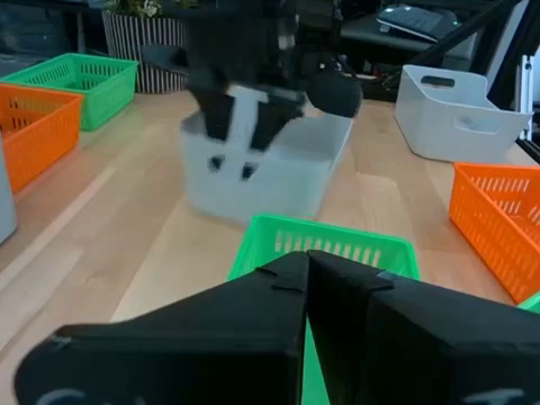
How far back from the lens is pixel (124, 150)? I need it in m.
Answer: ~0.448 m
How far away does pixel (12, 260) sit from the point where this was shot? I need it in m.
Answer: ~0.279 m
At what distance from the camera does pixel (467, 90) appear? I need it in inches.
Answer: ~24.9 in
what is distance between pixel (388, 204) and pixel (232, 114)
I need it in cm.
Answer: ~20.9 cm
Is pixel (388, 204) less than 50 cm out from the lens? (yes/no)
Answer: yes
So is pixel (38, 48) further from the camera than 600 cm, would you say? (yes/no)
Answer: no
